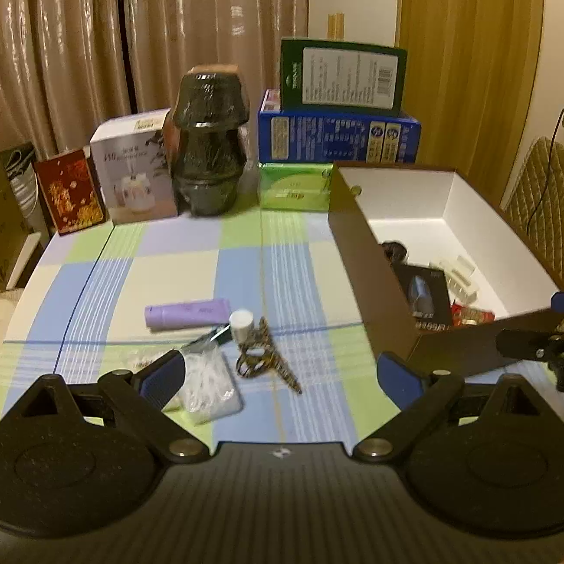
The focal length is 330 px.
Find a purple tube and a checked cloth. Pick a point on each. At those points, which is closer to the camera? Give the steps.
Purple tube: at (187, 313), depth: about 39.2 cm
Checked cloth: at (184, 277), depth: about 46.8 cm
Compare the depths: 39.2 < 46.8
Answer: purple tube
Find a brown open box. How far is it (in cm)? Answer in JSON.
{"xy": [368, 277], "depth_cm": 37.3}
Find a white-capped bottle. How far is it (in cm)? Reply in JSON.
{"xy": [240, 326], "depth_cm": 35.5}
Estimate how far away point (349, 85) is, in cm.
44.1
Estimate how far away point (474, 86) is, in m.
0.623
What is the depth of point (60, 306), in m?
0.413
